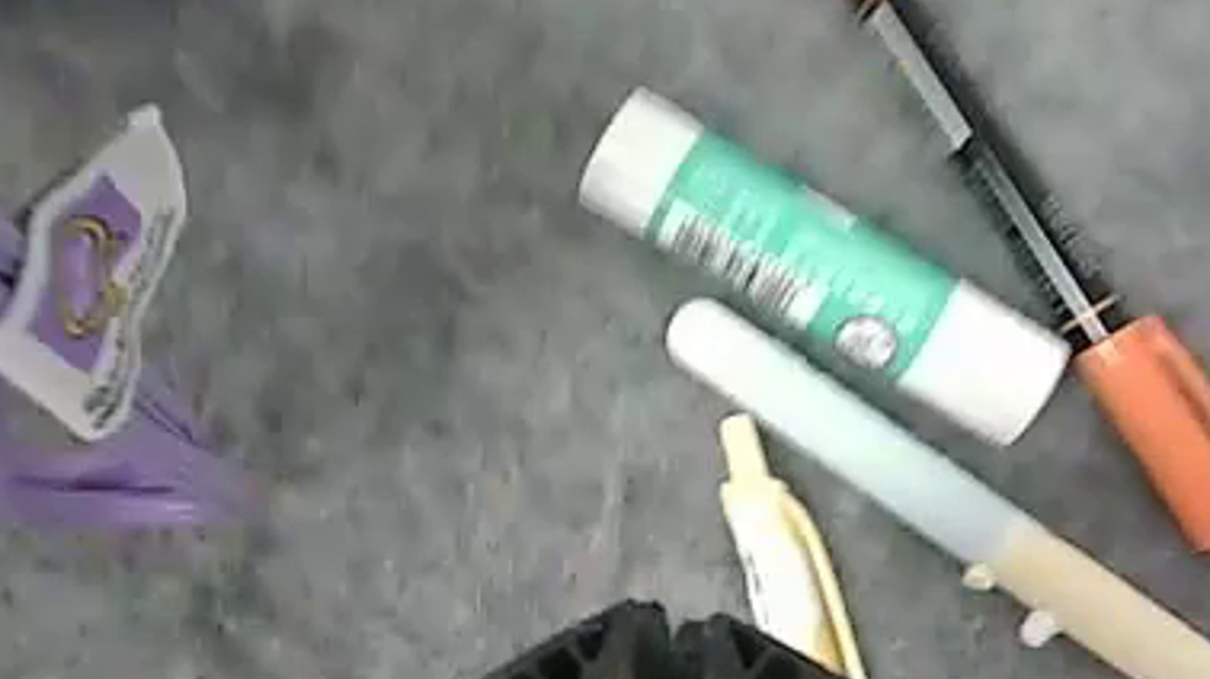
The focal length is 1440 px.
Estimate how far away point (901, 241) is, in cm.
23.1
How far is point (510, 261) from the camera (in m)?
0.237
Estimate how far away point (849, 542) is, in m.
0.235
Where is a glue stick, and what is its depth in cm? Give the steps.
Position in the image: (821, 270)
Edges: (603, 139), (1045, 404)
Size in pixels = √((1045 − 603)² + (404 − 139)²) = 515 px
Actual size ≈ 8.2 cm
Distance = focal length × actual size ÷ size in pixels = 1440 × 8.2 ÷ 515 = 22.9 cm
